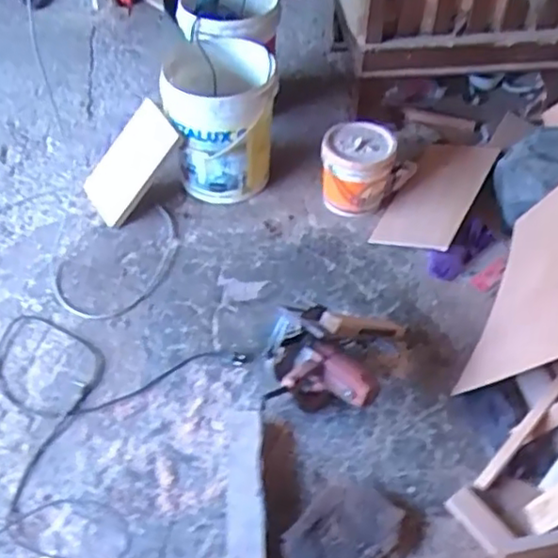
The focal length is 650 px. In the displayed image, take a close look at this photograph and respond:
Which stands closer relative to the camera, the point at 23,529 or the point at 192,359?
the point at 23,529

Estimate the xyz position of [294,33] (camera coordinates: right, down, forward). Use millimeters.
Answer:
(58, -966, 2602)

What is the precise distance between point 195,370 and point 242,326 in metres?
0.173

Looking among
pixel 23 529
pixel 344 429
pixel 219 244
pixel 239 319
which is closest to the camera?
pixel 23 529

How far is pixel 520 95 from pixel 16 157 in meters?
1.643

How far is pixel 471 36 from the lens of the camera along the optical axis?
1889mm

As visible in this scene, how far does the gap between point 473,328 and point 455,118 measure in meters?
0.789

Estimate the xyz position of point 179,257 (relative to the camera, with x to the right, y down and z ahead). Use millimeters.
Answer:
(-270, -58, 1756)

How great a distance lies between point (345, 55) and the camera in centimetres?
232.7

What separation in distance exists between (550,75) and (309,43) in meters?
0.789

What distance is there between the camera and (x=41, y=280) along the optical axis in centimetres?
168.2

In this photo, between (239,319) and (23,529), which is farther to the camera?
(239,319)

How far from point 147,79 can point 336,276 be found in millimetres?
1054

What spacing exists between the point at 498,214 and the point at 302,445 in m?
0.852

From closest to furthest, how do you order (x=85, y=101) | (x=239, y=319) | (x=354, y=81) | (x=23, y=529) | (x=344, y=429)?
(x=23, y=529) → (x=344, y=429) → (x=239, y=319) → (x=354, y=81) → (x=85, y=101)

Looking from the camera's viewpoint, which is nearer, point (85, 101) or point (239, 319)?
point (239, 319)

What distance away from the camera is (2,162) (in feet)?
6.549

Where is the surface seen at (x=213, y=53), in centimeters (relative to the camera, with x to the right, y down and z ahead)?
(-18.1, -61.8, 179.9)

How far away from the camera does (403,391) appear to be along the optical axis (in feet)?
4.886

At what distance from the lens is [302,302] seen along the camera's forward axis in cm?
164.4

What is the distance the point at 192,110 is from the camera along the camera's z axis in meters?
1.642

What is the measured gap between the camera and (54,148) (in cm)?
199.2

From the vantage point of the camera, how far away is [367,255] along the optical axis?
5.716 ft
